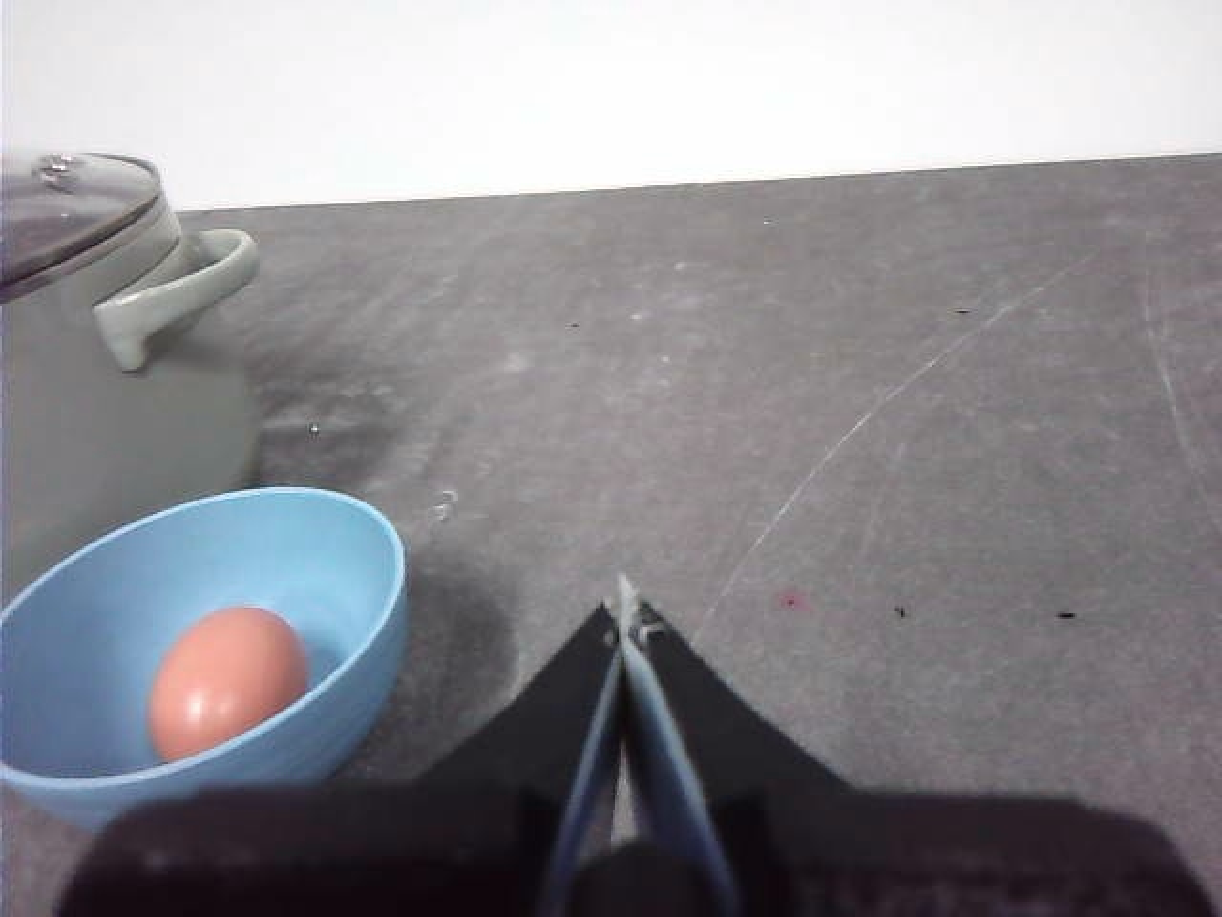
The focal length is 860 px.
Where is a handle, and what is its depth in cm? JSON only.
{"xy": [128, 319], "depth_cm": 28.9}
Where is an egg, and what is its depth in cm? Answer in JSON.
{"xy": [235, 669], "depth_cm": 25.6}
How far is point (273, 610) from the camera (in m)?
0.30
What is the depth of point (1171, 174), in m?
0.65
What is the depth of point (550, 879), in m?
0.07
